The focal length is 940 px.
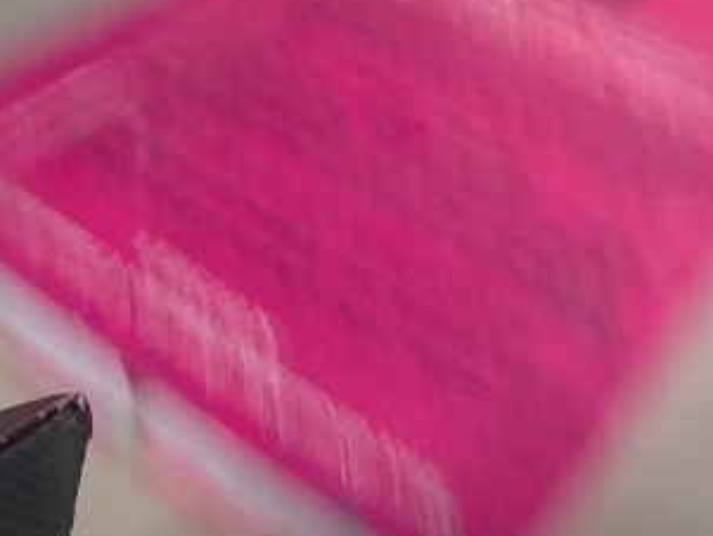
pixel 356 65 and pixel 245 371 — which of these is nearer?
pixel 245 371

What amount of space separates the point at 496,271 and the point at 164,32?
0.102 metres

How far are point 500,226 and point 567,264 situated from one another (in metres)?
0.015

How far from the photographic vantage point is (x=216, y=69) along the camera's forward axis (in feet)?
0.697

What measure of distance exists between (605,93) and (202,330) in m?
0.120

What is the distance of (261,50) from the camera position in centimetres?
22.0

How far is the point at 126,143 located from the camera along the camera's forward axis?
189mm

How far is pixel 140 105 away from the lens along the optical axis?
0.654 ft

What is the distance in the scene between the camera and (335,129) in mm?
200

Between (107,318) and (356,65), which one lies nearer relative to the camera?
(107,318)

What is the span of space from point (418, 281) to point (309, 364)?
29 millimetres

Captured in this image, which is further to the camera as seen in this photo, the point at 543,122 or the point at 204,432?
the point at 543,122

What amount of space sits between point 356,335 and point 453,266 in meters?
0.027

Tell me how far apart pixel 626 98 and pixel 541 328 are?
0.269ft

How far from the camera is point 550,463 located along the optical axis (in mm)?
145

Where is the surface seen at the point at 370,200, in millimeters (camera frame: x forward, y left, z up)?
(184, -3, 13)

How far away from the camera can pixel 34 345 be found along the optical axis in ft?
0.556

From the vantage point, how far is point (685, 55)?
0.238m

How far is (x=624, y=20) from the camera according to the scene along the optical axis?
246 millimetres

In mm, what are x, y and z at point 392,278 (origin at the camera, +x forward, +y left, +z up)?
(168, -6, -2)

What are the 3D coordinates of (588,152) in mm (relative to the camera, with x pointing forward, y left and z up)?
(207, -50, 25)
